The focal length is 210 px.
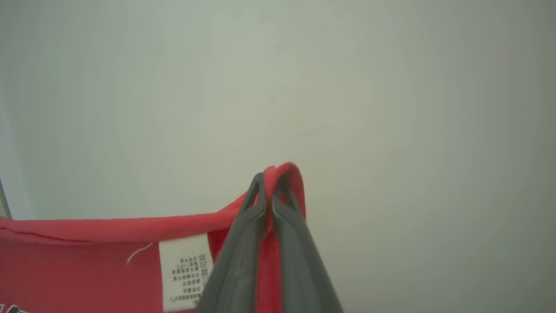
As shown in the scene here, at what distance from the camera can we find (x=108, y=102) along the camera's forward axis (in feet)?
1.648

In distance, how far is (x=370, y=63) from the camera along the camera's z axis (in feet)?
1.393

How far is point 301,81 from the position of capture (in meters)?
0.442

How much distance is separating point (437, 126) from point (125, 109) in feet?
2.224

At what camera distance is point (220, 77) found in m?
0.461

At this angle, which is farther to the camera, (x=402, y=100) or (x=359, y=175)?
(x=359, y=175)

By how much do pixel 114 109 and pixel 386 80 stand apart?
0.620 m

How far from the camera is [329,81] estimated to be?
0.435 meters

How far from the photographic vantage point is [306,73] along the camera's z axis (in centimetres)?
44.3

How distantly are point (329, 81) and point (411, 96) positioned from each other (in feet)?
0.530

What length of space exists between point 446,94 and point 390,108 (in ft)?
0.362

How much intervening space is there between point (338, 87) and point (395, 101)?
11.5cm

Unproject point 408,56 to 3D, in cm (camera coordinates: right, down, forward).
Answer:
(26.7, -20.2, 41.4)

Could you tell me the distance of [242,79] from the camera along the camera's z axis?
0.452 meters

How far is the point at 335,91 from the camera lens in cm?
43.2

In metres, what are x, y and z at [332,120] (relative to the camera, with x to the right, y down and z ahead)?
(0.115, -0.074, 0.433)

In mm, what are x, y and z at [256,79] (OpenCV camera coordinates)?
(-41, -163, 449)

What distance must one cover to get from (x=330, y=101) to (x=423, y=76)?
0.614ft

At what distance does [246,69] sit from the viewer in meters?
0.454
